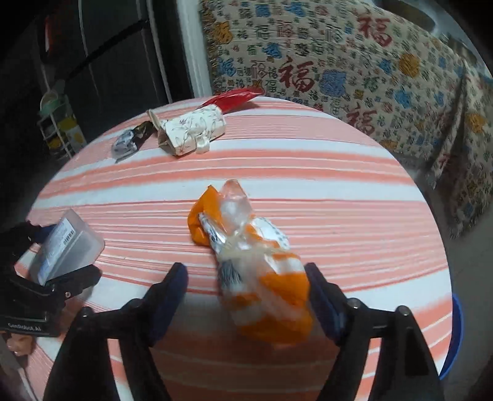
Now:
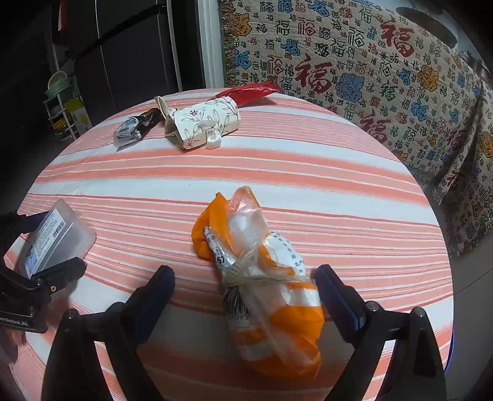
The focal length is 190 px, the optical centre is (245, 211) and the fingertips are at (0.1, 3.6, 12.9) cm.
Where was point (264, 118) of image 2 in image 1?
[249, 121]
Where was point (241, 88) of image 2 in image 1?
[225, 95]
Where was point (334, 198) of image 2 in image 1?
[316, 185]
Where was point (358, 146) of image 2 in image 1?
[339, 137]
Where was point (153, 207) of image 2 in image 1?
[152, 208]
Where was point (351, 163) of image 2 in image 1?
[332, 153]
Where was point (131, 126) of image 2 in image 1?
[127, 138]
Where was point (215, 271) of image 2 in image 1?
[213, 256]
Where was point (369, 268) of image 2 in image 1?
[354, 245]
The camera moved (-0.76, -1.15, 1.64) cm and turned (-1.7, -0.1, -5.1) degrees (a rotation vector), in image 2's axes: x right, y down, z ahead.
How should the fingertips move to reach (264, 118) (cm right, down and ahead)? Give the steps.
Match in image 1: (249, 121)
Lens distortion: small
Corrected for the turn = (249, 121) rotated by (1.7, 0.1, 5.1) degrees = (258, 115)
Parallax in x = 258 - 264 = -6 px, too small to triangulate
Depth ≈ 22.4 cm
Right of the camera ≈ 2.5 cm
Down from the camera ≈ -12.0 cm
From the fingertips = (right, down, depth) - fingertips = (2.5, -12.0, 22.4) - (0.1, 3.6, 12.9) = (2.4, -15.6, 9.5) cm
Between the fingers? no
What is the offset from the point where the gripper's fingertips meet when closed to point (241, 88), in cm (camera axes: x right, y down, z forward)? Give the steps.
Match in image 1: (225, 95)
Lens distortion: too large to triangulate
Depth ≈ 24.6 cm
Right of the camera ≈ -0.6 cm
Down from the camera ≈ -18.7 cm
From the fingertips = (right, down, depth) - fingertips = (-0.6, -18.7, 24.6) - (0.1, 3.6, 12.9) = (-0.7, -22.3, 11.7) cm
Between the fingers? no
